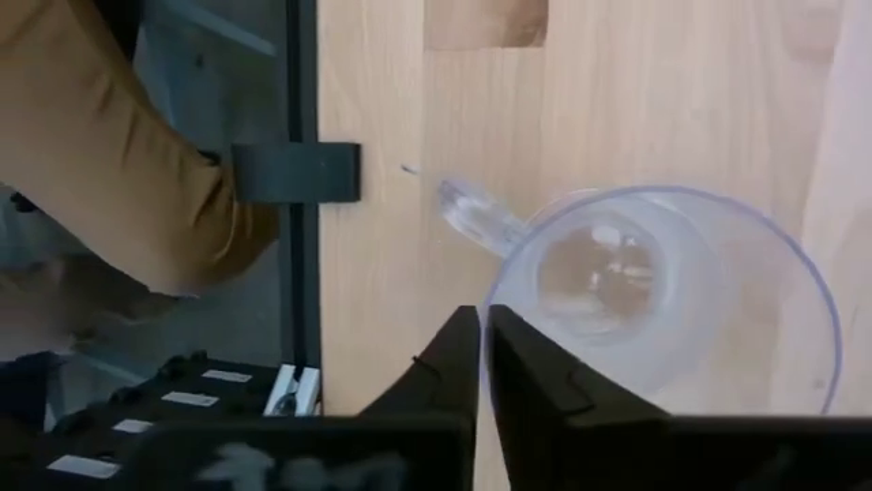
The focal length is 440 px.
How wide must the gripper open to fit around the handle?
About 18 mm
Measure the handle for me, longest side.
About 39 mm
